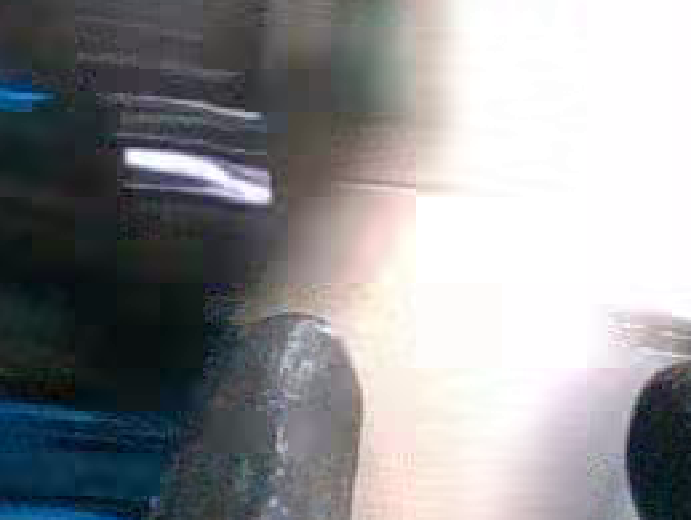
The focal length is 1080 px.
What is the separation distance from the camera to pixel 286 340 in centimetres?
9.6

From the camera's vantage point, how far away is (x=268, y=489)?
7.1 centimetres

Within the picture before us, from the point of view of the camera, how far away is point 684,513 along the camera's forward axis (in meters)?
0.09

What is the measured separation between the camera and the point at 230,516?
0.222 ft

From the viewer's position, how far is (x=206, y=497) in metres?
0.07

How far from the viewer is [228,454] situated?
0.244 feet
